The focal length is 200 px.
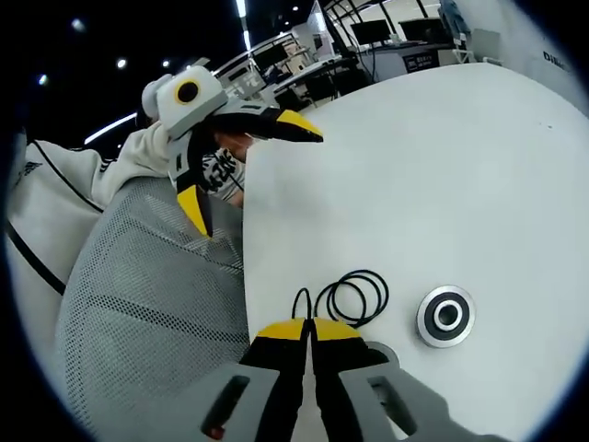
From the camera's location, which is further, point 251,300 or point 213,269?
point 213,269

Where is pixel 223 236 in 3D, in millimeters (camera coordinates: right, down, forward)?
(-121, 15, 270)

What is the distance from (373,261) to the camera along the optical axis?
15.3 cm

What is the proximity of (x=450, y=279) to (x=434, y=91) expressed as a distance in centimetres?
42.9

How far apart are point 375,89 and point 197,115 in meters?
0.47

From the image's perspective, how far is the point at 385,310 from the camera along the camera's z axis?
124mm

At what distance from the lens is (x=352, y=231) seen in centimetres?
18.2

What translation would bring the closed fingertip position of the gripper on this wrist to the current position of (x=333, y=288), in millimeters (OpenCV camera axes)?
(19, -11, 26)

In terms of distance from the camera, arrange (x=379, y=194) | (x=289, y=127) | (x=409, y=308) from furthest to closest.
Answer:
(x=379, y=194)
(x=289, y=127)
(x=409, y=308)

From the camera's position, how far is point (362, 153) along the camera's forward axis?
0.25 metres

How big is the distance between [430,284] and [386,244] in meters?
0.05

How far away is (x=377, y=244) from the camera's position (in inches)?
6.30

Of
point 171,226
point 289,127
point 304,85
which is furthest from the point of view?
point 304,85

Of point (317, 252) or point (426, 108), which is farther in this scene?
point (426, 108)

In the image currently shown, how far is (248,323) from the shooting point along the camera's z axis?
16.8 cm

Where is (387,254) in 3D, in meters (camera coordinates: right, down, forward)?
(0.069, 0.024, 0.150)

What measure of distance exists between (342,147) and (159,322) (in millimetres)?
331

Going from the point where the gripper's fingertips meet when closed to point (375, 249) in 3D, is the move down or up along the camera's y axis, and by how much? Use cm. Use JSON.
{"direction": "up", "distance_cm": 4.2}

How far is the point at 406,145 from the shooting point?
8.60 inches

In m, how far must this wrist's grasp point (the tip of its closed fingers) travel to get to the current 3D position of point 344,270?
0.05

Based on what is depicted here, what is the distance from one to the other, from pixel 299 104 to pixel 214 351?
4079 millimetres

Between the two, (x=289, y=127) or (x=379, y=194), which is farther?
(x=379, y=194)

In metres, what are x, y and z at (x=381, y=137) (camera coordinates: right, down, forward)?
(0.115, -0.133, 0.255)

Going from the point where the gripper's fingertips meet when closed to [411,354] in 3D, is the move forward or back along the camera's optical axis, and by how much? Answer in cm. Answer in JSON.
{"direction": "back", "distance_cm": 3.1}

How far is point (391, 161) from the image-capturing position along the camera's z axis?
8.42 inches

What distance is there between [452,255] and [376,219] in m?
0.08

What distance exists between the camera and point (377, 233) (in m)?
0.17
